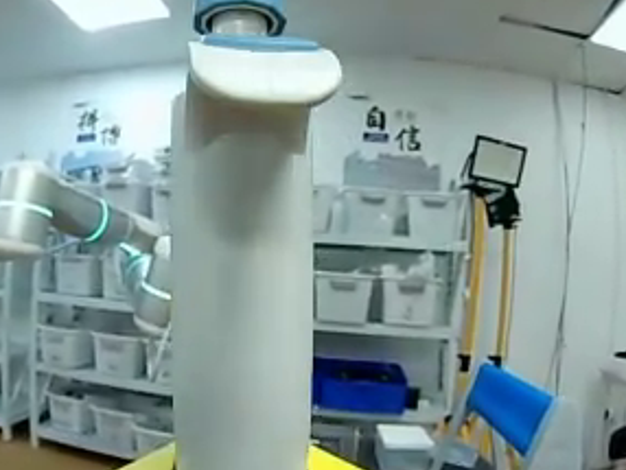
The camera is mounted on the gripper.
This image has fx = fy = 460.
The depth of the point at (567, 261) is 2.64 metres.
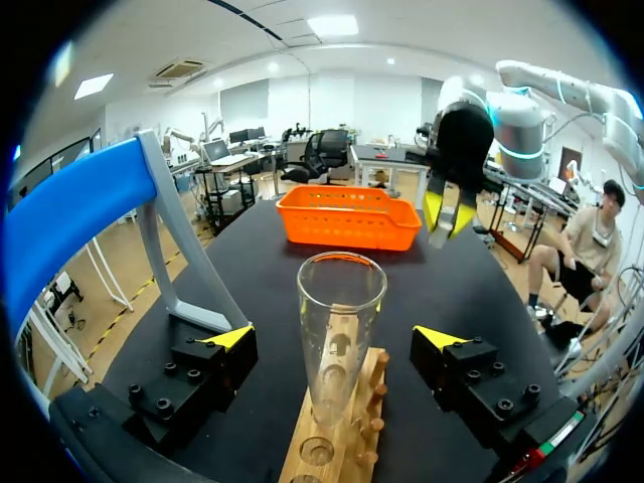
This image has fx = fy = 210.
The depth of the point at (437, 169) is 0.23 metres.
